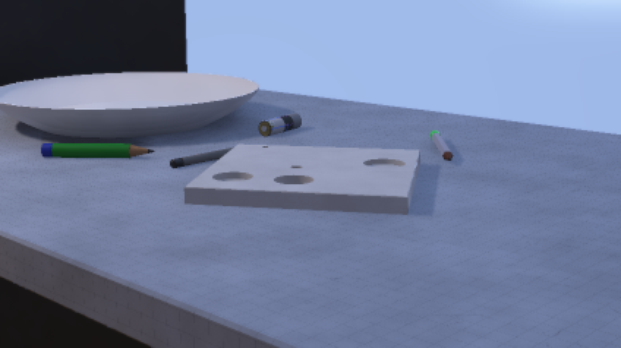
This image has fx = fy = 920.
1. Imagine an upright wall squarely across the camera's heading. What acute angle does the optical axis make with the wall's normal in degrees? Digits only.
13
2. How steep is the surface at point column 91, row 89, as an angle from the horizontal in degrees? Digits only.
36
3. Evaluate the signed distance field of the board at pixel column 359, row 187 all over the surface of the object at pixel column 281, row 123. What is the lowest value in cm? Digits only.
9.0
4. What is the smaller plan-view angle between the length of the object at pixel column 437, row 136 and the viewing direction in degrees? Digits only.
1
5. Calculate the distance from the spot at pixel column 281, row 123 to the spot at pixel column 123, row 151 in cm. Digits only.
16.3
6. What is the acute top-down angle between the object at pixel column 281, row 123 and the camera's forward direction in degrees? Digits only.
33
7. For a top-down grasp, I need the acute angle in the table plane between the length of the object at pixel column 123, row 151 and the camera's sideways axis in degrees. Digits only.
3
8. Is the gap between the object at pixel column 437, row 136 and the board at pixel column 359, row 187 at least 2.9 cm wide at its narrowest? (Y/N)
N
